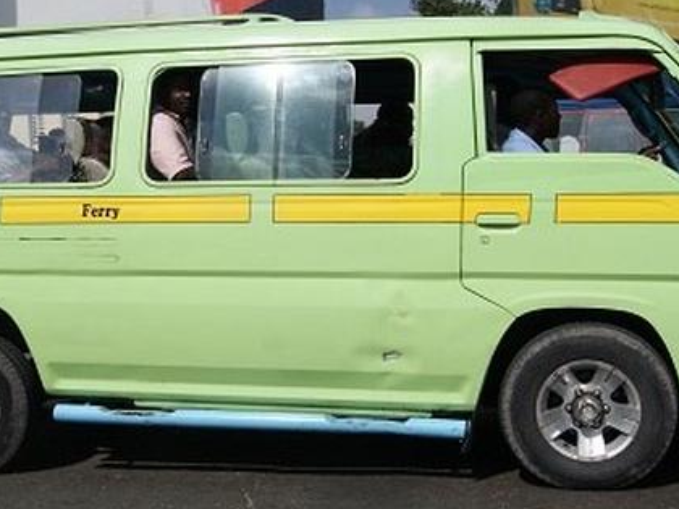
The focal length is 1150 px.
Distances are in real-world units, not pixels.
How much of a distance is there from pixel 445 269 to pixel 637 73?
1.34 m

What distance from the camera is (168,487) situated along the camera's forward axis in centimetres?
598

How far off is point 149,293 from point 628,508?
2.55 metres

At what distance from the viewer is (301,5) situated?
1925 cm

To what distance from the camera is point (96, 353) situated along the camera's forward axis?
599 centimetres

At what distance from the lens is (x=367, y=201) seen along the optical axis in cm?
562

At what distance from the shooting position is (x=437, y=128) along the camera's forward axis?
5636mm

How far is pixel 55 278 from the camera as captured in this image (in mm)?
5978

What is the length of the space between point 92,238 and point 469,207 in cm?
193

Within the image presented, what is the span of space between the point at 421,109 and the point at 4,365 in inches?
102

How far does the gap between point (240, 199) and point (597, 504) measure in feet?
7.40

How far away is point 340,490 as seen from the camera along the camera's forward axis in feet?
19.2

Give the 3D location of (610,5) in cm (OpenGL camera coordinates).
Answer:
(503, 463, -2160)

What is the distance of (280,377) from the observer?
19.2 ft

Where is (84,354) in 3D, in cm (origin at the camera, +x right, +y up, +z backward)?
(-133, -53, -601)

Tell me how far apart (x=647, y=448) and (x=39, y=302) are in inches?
124

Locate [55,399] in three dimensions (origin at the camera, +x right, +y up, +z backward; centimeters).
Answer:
(-157, -80, -632)

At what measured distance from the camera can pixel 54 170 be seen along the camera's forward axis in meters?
6.08
